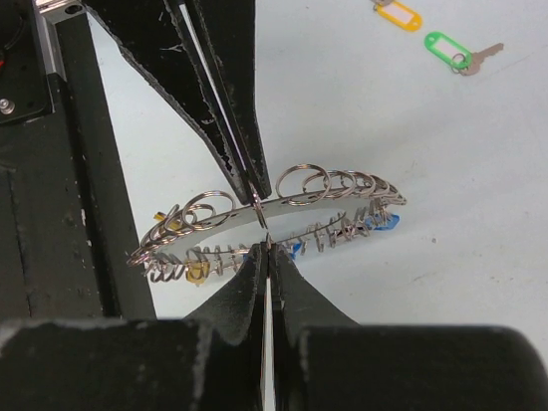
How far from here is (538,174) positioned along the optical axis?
1.152ft

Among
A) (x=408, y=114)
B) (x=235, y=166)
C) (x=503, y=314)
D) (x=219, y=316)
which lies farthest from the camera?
(x=408, y=114)

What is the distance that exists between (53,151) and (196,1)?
12.76 inches

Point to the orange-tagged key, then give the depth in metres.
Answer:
(400, 14), 0.387 metres

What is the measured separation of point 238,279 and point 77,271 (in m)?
0.287

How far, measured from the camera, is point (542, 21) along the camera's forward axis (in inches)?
15.14

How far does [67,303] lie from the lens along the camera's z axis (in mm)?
332

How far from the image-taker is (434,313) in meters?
0.327

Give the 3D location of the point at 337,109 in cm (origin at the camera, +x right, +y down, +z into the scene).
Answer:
(6.0, -9.0, 36.8)

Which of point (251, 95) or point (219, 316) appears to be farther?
point (251, 95)

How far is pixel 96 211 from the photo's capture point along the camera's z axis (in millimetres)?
358

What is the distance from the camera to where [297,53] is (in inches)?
15.02

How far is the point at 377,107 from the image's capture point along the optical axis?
14.48 inches

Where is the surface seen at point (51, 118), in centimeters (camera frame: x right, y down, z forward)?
(-21.2, -8.2, 36.7)

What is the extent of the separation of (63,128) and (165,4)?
32.2 centimetres

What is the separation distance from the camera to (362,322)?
329 millimetres

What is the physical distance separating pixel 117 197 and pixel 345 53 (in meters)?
0.258

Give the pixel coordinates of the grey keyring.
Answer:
(218, 226)

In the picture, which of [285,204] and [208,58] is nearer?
[208,58]
